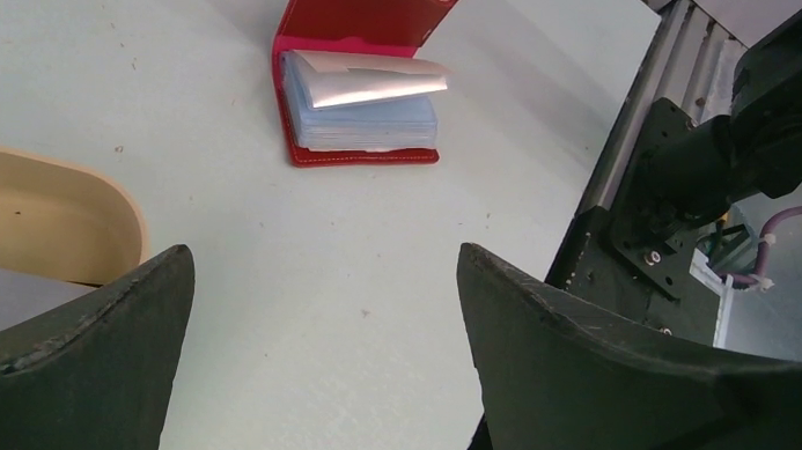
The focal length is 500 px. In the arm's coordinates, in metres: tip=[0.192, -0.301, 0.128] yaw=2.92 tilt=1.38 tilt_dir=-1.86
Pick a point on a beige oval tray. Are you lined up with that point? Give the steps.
Beige oval tray: pixel (1, 206)
Spot straight below the gripper: (246, 338)
Error right in the picture ≈ -0.122 m
Error up in the picture ≈ 0.048 m
Picture right, in the arm's axes = (cos(yaw), sin(yaw)) = (cos(2.92), sin(2.92)) = (-0.976, 0.220)
Picture up, in the arm's axes = (-sin(yaw), cos(yaw)) = (-0.220, -0.976)
Move = error right × picture right + error up × picture up = -0.122 × (-0.976, 0.220) + 0.048 × (-0.220, -0.976) = (0.109, -0.074) m
New position = tip + move = (0.192, -0.301) + (0.109, -0.074) = (0.301, -0.375) m
Distance to move = √(0.109² + (-0.074)²) = 0.132 m
Lined up (within 0.02 m)? 0.132 ≥ 0.02, so no
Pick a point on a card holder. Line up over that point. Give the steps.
Card holder: pixel (357, 12)
Spot straight below the gripper: (246, 338)
Error right in the picture ≈ 0.039 m
Error up in the picture ≈ 0.181 m
Picture right, in the arm's axes = (cos(yaw), sin(yaw)) = (cos(2.92), sin(2.92)) = (-0.976, 0.220)
Picture up, in the arm's axes = (-sin(yaw), cos(yaw)) = (-0.220, -0.976)
Move = error right × picture right + error up × picture up = 0.039 × (-0.976, 0.220) + 0.181 × (-0.220, -0.976) = (-0.078, -0.168) m
New position = tip + move = (0.192, -0.301) + (-0.078, -0.168) = (0.114, -0.469) m
Distance to move = √((-0.078)² + (-0.168)²) = 0.185 m
Lined up before the move (within 0.02 m)? 0.185 ≥ 0.02, so no
